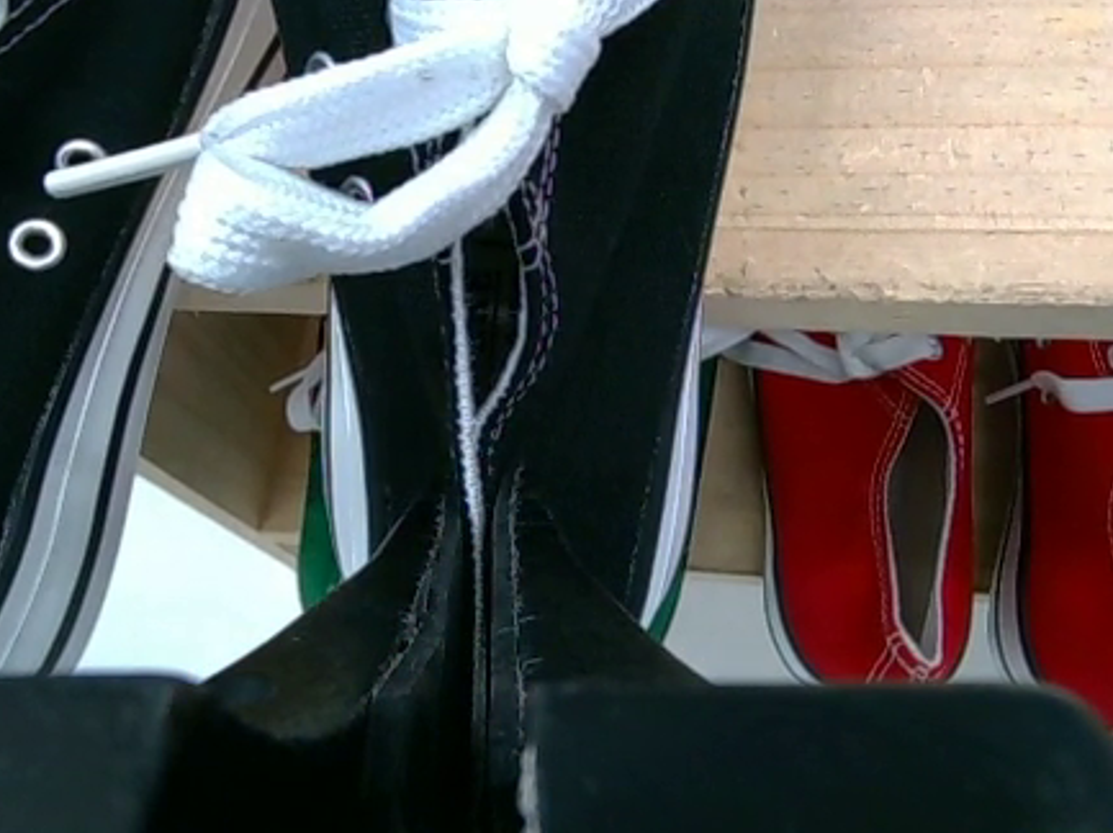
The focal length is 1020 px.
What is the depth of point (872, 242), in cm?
17.8
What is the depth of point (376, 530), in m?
0.149
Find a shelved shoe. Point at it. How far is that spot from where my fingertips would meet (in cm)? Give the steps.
Where the fingertips would meet: pixel (485, 493), depth: about 14.9 cm
Shelved shoe: pixel (862, 412), depth: about 33.5 cm
Forward = object depth - fingertip depth = 33.5 - 14.9 = 18.6 cm
Right of the fingertips: about 11.8 cm
Down from the fingertips: about -0.3 cm
Distance = sqrt(forward^2 + right^2 + down^2) = sqrt(18.6^2 + 11.8^2 + (-0.3)^2) = 22.0 cm
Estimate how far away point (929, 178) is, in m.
0.180
